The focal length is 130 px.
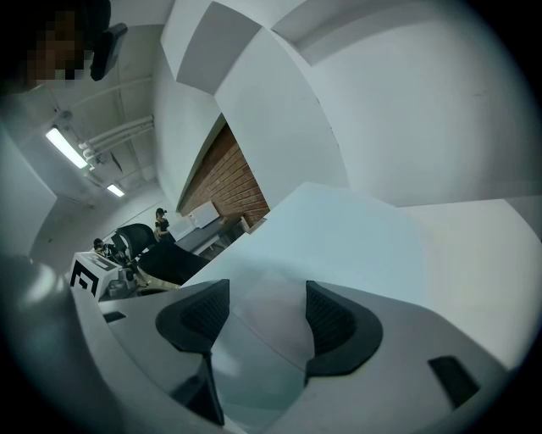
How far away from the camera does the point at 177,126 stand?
3.139 ft

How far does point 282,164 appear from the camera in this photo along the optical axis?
1.562 feet

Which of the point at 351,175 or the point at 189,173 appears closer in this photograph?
the point at 351,175

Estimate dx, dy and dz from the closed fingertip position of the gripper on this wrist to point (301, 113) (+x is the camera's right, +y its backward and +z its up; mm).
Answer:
(110, -215, 374)

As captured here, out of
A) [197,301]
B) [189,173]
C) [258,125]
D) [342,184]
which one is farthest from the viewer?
[189,173]

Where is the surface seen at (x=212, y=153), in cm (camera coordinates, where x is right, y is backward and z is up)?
(-51.9, -105.7, 60.3)

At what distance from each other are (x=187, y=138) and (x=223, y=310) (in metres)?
1.363

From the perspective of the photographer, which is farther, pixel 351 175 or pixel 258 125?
pixel 258 125

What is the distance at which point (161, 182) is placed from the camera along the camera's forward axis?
3.366 metres

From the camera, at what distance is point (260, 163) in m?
0.545

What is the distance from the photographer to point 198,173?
1471 mm

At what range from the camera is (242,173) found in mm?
958

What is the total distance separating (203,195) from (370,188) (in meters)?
1.914

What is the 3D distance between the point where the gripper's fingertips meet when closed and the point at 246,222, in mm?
1238

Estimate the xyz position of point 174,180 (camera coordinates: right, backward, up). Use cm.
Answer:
(-175.5, -202.5, 69.2)

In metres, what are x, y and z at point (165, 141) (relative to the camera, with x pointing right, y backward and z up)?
(-1.462, -1.369, 1.097)

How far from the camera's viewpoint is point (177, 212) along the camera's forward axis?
4.480 meters

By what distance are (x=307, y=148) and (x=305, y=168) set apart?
68mm

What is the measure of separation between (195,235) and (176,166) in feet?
3.457

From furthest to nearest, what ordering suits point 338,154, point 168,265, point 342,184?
point 168,265, point 342,184, point 338,154

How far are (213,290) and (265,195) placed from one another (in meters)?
0.588

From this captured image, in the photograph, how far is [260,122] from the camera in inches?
16.77

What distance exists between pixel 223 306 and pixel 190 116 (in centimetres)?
122.1

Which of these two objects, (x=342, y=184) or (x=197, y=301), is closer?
(x=197, y=301)

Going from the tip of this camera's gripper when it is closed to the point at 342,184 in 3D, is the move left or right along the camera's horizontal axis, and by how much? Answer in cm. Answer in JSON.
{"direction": "right", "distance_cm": 24.3}

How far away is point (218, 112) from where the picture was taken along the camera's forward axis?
579 mm

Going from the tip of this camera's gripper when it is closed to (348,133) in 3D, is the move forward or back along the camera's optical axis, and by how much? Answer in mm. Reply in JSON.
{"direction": "forward", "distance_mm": 234}
